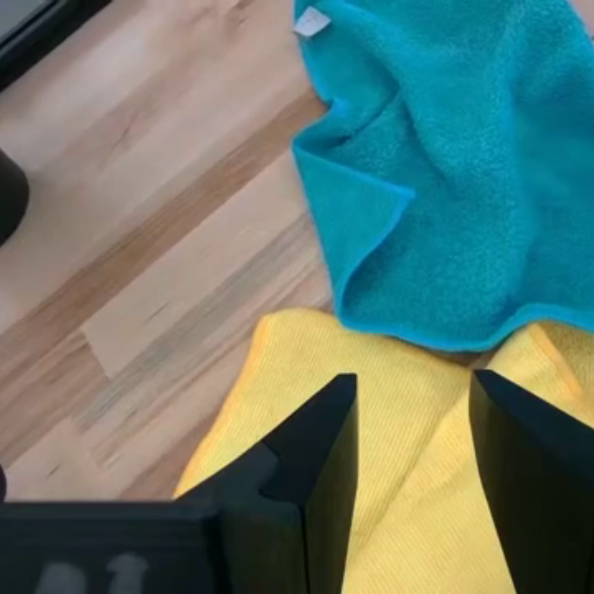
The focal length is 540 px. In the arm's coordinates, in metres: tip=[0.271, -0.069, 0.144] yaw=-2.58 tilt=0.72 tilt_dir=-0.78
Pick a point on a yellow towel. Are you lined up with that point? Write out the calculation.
Yellow towel: at (424, 545)
Going straight down, the gripper lands at: (446, 452)
Error right in the image ~ -0.012 m
Error up in the image ~ -0.040 m
Image right, in the arm's axes = (cos(yaw), sin(yaw)) = (cos(-2.58), sin(-2.58)) = (-0.846, -0.533)
Image up, in the arm's axes = (-sin(yaw), cos(yaw)) = (0.533, -0.846)
Move = error right * image right + error up * image up = -0.012 * (-0.846, -0.533) + (-0.040) * (0.533, -0.846) = (-0.011, 0.040) m
Target = tip + move = (0.271, -0.069) + (-0.011, 0.040) = (0.260, -0.029) m
Distance to move = sqrt((-0.011)**2 + 0.040**2) = 0.041 m
Lined up (within 0.02 m)? 0.041 >= 0.02, so no
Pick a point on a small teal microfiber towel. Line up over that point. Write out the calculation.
Small teal microfiber towel: at (527, 180)
Going straight down, the gripper lands at: (446, 452)
Error right in the image ~ 0.047 m
Error up in the image ~ 0.133 m
Image right, in the arm's axes = (cos(yaw), sin(yaw)) = (cos(-2.58), sin(-2.58)) = (-0.846, -0.533)
Image up, in the arm's axes = (-sin(yaw), cos(yaw)) = (0.533, -0.846)
Move = error right * image right + error up * image up = 0.047 * (-0.846, -0.533) + 0.133 * (0.533, -0.846) = (0.031, -0.138) m
Target = tip + move = (0.271, -0.069) + (0.031, -0.138) = (0.302, -0.207) m
Distance to move = sqrt(0.031**2 + (-0.138)**2) = 0.141 m
Lined up already (within 0.02 m)? 0.141 >= 0.02, so no
